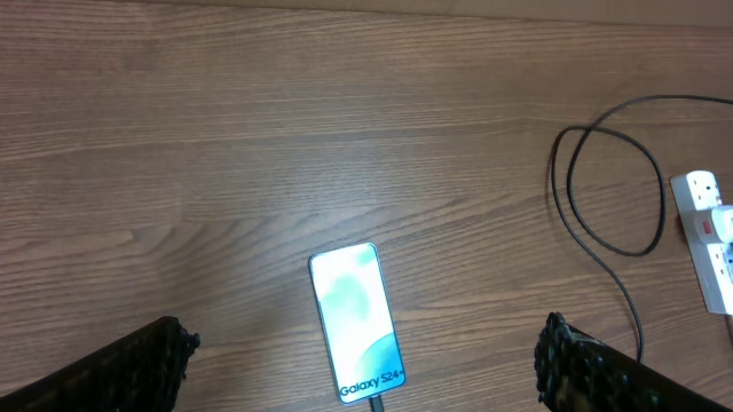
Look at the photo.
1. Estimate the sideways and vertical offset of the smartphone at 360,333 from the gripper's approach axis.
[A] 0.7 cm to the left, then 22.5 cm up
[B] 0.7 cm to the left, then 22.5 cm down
[B]
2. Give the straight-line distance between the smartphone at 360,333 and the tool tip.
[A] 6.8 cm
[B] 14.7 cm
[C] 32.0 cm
[C]
